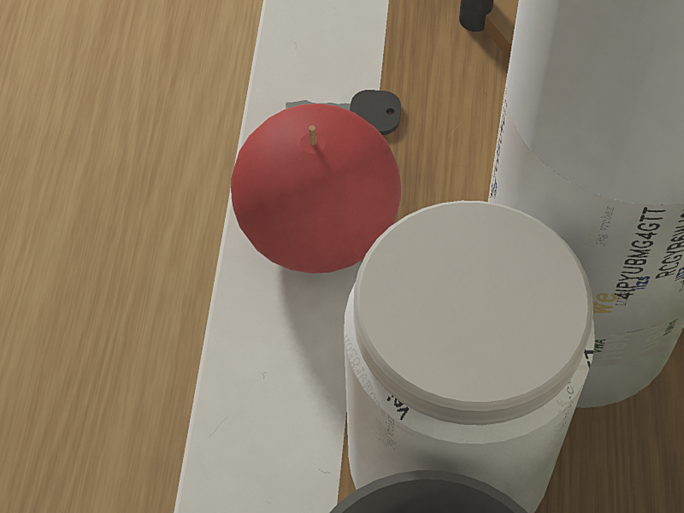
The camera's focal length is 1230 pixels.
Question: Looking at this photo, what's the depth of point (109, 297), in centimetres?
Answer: 128.0

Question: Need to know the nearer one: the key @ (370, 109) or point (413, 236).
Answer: point (413, 236)

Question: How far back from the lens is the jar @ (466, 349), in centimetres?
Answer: 37.7

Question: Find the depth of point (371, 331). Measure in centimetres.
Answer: 38.1

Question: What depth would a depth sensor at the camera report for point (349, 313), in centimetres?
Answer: 40.5

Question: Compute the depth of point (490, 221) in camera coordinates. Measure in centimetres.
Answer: 40.0

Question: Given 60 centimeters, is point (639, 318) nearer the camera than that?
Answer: yes

